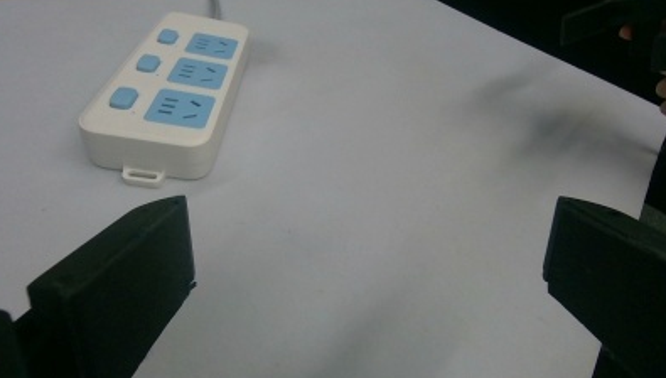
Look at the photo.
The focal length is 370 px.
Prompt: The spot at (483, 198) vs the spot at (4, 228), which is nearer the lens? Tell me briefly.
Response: The spot at (4, 228), it seems.

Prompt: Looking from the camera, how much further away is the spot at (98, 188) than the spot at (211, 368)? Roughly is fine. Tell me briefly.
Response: by 5 centimeters

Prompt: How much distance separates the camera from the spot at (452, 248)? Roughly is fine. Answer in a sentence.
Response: It's about 23 centimeters away.

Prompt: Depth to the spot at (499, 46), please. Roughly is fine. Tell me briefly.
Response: About 49 centimeters.

